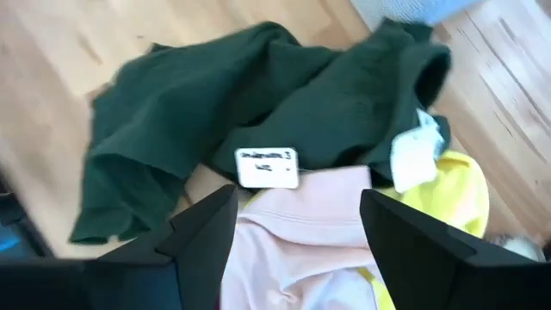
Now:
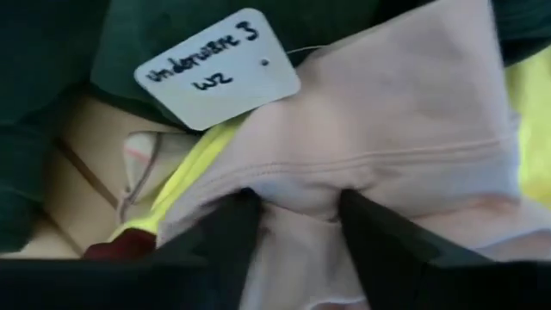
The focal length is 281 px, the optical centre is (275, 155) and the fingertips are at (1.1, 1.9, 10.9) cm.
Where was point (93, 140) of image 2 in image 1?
[195, 185]
